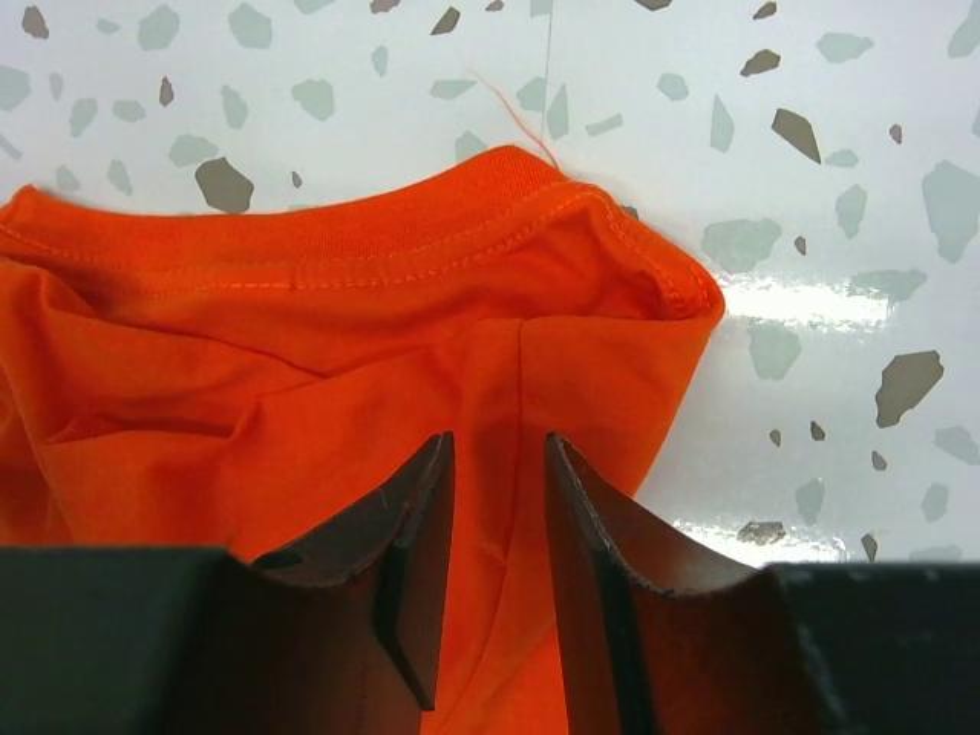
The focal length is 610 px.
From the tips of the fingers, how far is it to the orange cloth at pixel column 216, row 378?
~9.9 cm.

